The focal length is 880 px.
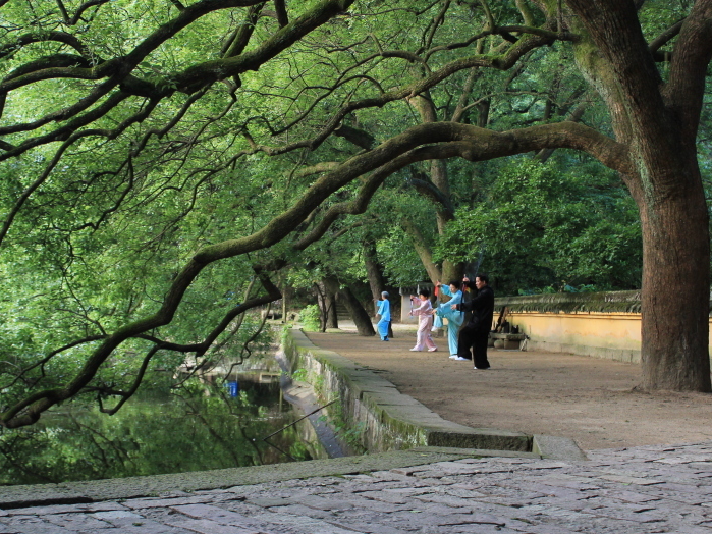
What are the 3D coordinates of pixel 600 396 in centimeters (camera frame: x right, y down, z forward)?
(310, 165, 1137)

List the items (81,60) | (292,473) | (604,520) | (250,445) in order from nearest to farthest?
(604,520) < (292,473) < (81,60) < (250,445)

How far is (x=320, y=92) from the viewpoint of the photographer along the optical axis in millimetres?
15362

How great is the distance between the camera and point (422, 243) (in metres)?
24.4

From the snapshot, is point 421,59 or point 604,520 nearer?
point 604,520

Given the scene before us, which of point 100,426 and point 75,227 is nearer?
point 75,227

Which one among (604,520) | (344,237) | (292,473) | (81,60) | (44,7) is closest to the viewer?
(604,520)

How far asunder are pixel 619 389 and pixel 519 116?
634 inches

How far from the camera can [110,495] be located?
5.48 m

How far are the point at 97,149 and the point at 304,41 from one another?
5847mm

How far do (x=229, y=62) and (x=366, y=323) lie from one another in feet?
79.4

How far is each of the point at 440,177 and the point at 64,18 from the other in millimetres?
16650

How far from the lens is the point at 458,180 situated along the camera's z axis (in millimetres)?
26056

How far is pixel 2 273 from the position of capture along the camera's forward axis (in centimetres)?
1170

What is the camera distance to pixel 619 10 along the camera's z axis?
10972mm

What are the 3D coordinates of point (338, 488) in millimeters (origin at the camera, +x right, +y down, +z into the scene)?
(-114, 1438, 5790)

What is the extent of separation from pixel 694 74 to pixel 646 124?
3.76 feet

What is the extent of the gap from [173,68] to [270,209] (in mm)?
4619

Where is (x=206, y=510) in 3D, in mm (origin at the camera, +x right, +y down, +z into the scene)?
(-866, 1403, 5130)

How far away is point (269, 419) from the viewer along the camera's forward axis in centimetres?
1809

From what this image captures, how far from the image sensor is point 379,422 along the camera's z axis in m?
9.79

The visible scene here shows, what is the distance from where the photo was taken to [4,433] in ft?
47.3

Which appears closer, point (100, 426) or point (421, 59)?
point (421, 59)
